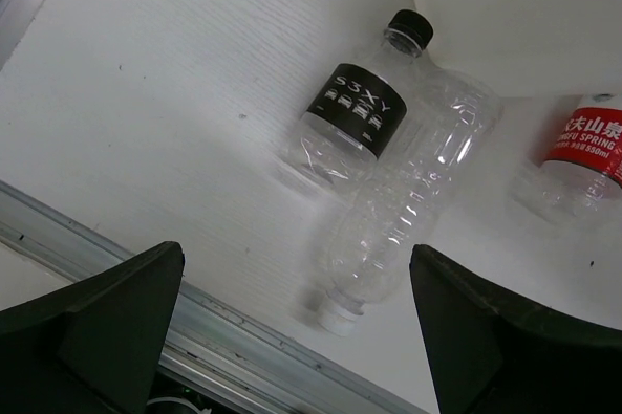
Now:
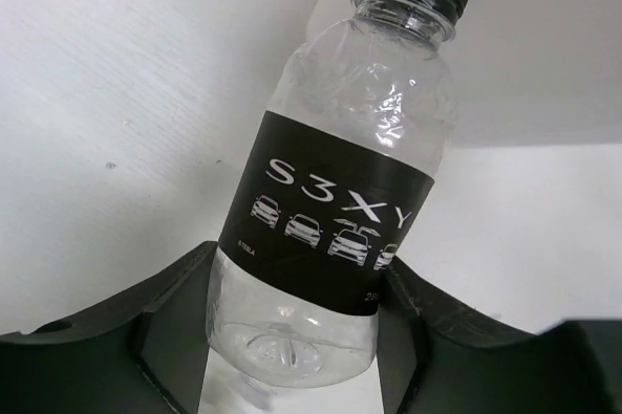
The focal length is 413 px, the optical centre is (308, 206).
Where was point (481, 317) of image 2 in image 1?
on the gripper
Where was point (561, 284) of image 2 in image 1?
out of view
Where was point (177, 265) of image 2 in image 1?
on the gripper
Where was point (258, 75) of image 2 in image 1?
[364, 31]
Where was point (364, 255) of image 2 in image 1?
moved
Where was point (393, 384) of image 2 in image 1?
on the gripper
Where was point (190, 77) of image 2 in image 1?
[305, 36]
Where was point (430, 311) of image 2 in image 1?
on the gripper
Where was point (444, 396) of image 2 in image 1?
on the gripper
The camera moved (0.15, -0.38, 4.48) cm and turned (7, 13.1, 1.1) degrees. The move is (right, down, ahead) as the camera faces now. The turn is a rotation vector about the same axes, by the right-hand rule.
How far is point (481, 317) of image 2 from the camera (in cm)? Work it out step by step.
In image 1: it moves with the camera, so can't triangulate
Depth by eye ≈ 8.1 cm
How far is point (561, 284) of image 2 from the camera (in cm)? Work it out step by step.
In image 1: out of view, so can't triangulate
Depth by eye ≈ 42.1 cm
